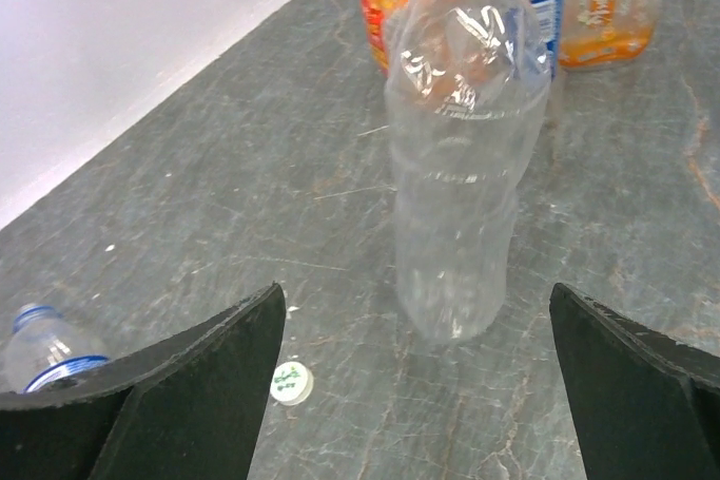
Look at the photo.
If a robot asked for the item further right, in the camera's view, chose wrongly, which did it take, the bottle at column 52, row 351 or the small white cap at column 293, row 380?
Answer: The bottle
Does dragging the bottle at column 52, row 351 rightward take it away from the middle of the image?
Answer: No
